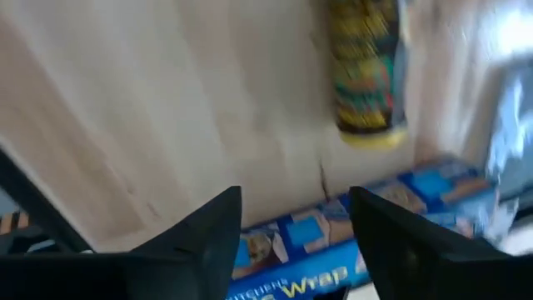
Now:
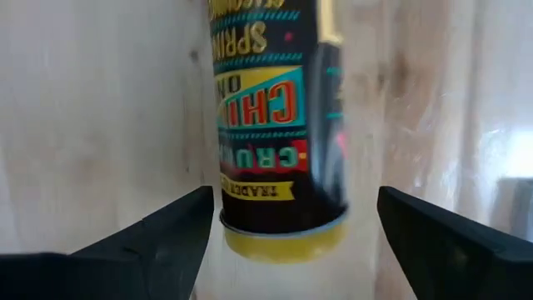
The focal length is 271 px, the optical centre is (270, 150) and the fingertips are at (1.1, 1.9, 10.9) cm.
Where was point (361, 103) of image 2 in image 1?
[412, 40]
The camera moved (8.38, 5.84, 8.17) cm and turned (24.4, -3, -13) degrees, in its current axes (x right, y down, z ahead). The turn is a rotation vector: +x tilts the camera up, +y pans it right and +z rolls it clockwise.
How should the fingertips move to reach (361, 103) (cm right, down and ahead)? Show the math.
Match in image 1: (412, 40)
Lens distortion: small
Without the rotation = (412, 40) rotated by (-24.4, 3, 13) degrees = (431, 194)
Shift in y = 194 - 103 = 91 px
Pixels from centre = 194 - 150 = 44 px
Depth = (focal length * move down - pixels from centre * move ahead) / shift = (271 * 5.84 - 44 * 8.17) / 91 = (1582.64 - 359.48) / 91 = 1223.16 / 91 = 13.4 cm
Right of the camera = (x - centre x) * depth / focal length = (361 - 270) * 13.4 / 271 = 4.5 cm
Down from the camera = (y - centre y) * depth / focal length = (103 - 150) * 13.4 / 271 = -2.3 cm
From the fingertips = (right, down, depth) - fingertips = (4.5, -2.3, 13.4) - (1.1, 1.9, 10.9) = (3.4, -4.2, 2.5) cm
If I closed now, would that point be between the fingertips? no
